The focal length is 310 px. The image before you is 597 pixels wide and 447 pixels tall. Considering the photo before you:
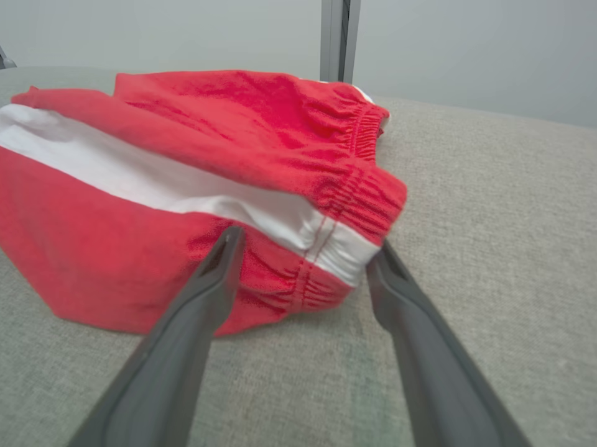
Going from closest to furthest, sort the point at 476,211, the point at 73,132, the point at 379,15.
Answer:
the point at 73,132, the point at 476,211, the point at 379,15

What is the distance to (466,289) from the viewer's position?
0.13 meters

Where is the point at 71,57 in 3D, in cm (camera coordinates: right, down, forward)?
(-59.5, -43.5, 78.0)

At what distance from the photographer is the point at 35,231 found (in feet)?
0.44

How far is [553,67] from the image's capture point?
463mm

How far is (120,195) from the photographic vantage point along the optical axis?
13.0 centimetres

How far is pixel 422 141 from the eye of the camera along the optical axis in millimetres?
229

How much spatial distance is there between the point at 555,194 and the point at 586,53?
453 millimetres

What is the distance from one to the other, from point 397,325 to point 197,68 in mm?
750

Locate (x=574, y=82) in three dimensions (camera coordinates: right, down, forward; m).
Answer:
(0.452, -0.230, 0.465)

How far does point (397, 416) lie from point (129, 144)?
0.486 feet

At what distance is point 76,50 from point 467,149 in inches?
37.79

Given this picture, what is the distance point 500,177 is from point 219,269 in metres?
0.19

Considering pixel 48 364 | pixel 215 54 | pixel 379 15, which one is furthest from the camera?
pixel 215 54

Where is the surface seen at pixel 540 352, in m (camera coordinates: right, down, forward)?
(0.095, 0.051, 0.114)

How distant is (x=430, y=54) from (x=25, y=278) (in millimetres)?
612

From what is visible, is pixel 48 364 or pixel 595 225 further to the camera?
pixel 595 225

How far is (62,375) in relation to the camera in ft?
0.38

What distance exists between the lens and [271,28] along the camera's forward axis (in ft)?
1.87

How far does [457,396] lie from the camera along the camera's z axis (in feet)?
0.19

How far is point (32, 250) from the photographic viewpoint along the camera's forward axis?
13.4cm

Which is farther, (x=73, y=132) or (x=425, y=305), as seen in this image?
(x=73, y=132)

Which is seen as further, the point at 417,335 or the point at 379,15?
the point at 379,15
